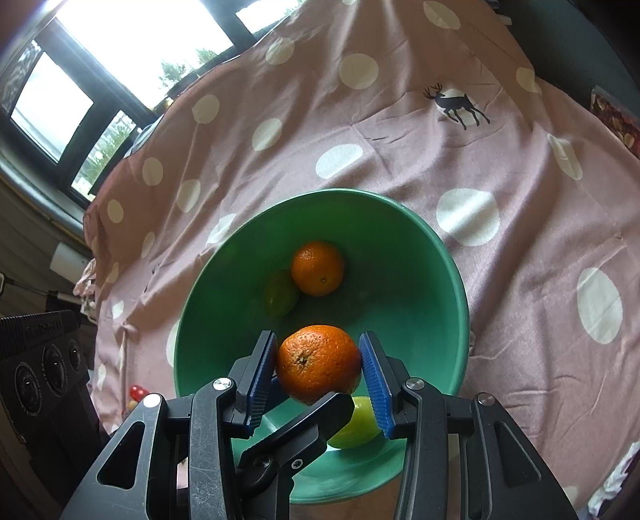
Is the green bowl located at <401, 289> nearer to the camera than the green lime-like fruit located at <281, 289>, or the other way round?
The green bowl is the nearer one.

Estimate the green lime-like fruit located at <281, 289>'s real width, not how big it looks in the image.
Close to 1.3in.

